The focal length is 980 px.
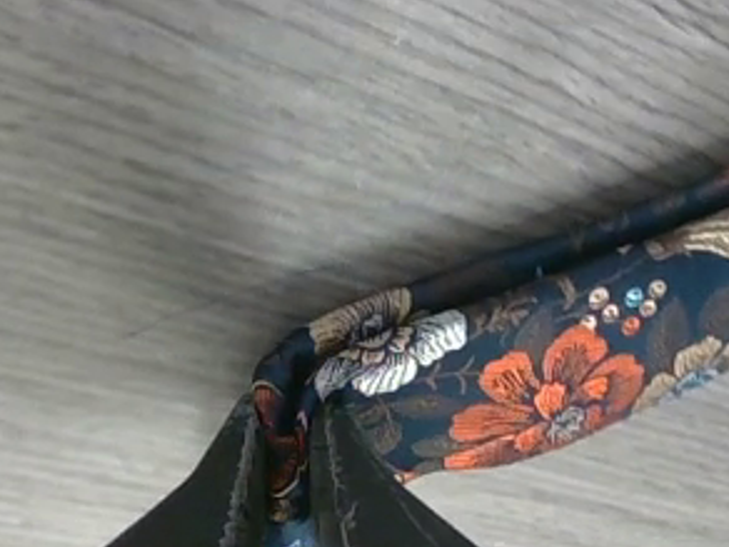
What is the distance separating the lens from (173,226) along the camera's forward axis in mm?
137

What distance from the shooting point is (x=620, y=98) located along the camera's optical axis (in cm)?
14.8

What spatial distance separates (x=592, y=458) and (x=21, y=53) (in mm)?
126

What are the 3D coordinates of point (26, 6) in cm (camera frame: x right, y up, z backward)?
(-4.1, 3.2, -11.6)

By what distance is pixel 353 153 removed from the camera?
13.9 cm

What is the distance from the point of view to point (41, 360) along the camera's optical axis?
5.58 inches

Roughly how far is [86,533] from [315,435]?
0.054 m

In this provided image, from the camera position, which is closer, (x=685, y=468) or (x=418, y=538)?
(x=418, y=538)

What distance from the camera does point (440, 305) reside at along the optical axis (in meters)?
0.152

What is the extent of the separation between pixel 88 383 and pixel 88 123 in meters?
0.042

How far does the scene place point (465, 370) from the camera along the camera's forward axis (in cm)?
14.6

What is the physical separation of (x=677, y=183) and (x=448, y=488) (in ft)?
0.221

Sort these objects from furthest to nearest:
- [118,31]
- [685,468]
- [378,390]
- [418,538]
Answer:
1. [685,468]
2. [378,390]
3. [118,31]
4. [418,538]

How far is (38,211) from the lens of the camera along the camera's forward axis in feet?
0.426

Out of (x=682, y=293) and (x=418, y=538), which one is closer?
(x=418, y=538)

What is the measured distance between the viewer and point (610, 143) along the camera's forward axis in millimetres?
151

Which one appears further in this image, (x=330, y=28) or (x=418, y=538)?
(x=330, y=28)

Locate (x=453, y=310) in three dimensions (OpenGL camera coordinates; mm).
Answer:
(13, -6, -150)

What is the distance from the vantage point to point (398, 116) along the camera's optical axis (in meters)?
0.138

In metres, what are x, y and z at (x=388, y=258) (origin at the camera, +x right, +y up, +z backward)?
(0.003, 0.002, -0.150)

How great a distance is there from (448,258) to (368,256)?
0.52 inches

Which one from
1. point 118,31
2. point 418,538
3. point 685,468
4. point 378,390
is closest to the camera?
point 418,538
